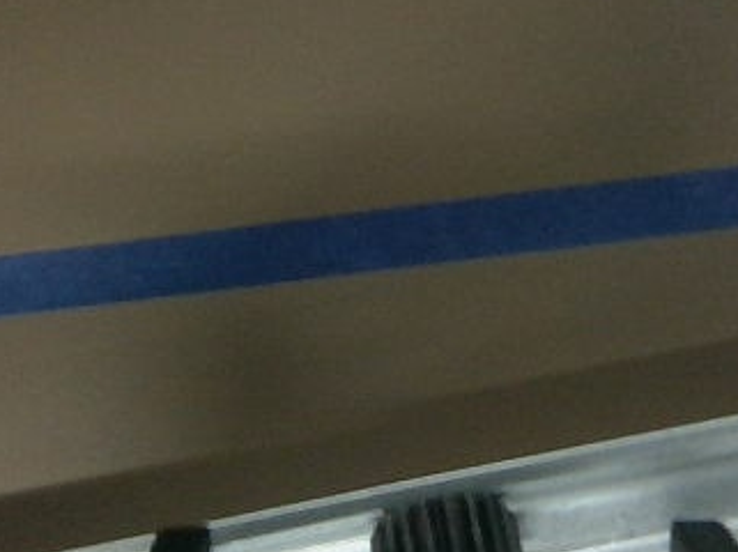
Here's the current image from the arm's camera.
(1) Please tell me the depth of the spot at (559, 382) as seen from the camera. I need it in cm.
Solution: About 17 cm.
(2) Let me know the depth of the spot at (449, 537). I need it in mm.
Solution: About 153 mm.
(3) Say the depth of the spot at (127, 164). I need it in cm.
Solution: About 18 cm.
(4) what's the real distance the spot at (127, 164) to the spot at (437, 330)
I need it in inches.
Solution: About 2 in.
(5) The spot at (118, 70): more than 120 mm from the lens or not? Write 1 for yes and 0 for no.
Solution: 1
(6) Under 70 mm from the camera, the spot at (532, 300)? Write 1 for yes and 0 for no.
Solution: 0
